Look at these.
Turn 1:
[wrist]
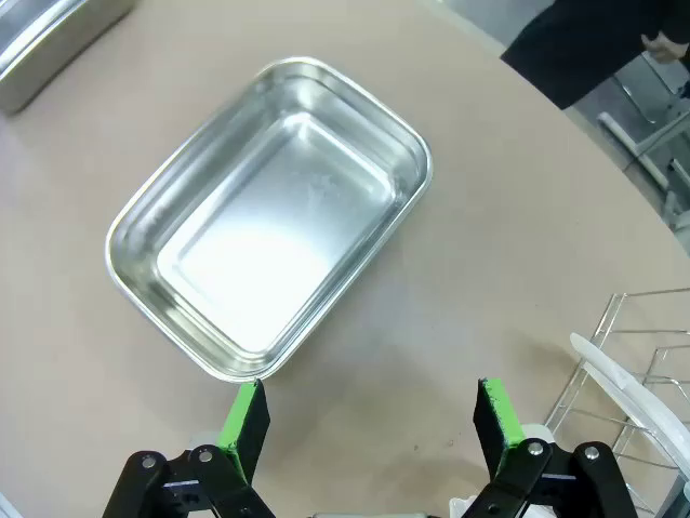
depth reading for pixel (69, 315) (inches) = 9.3
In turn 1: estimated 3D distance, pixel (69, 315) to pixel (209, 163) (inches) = 6.0
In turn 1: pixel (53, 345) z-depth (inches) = 9.1
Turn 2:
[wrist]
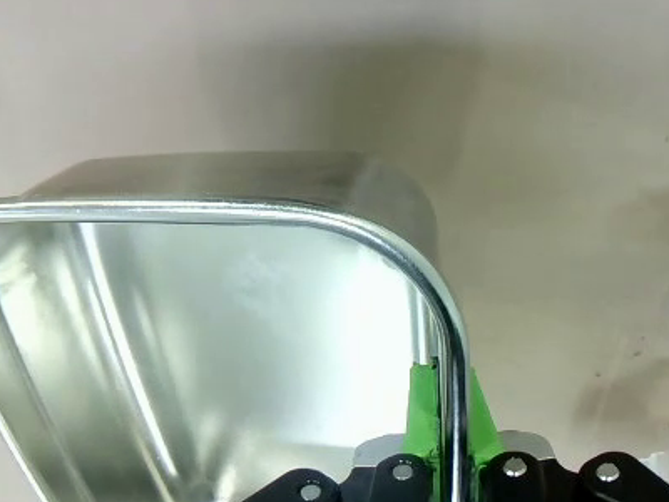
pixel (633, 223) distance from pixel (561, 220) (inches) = 1.5
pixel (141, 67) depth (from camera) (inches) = 12.4
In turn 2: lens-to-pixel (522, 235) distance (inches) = 11.8
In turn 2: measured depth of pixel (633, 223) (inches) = 11.1
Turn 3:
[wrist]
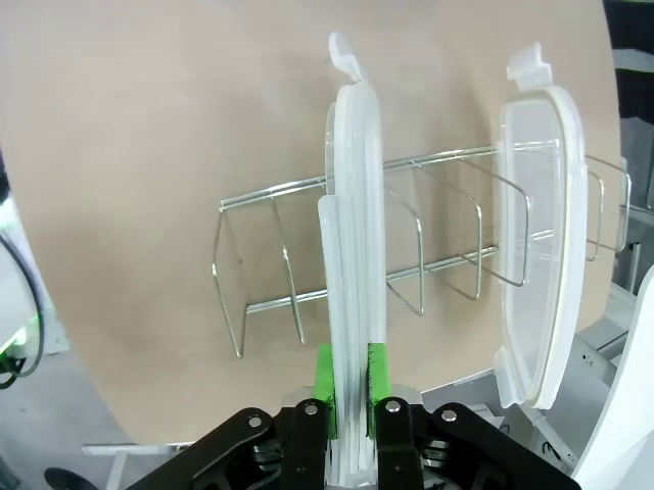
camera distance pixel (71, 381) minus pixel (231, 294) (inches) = 36.2
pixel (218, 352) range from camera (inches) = 12.0
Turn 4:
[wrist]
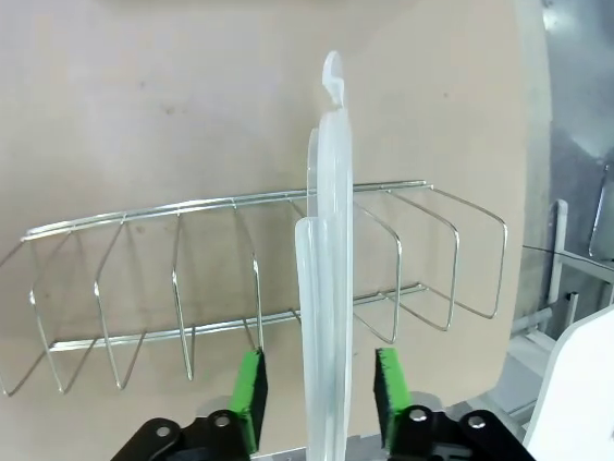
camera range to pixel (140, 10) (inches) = 8.6
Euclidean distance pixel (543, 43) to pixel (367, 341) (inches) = 64.6
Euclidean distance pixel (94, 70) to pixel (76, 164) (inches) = 2.5
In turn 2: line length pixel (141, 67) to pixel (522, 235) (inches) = 8.9
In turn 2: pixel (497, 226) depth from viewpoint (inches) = 11.8
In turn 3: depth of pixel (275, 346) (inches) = 12.3
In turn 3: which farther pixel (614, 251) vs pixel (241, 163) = pixel (614, 251)
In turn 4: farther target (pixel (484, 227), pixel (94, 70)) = pixel (484, 227)
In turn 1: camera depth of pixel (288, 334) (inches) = 9.7
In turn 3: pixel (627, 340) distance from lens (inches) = 17.4
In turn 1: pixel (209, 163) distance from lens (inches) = 9.8
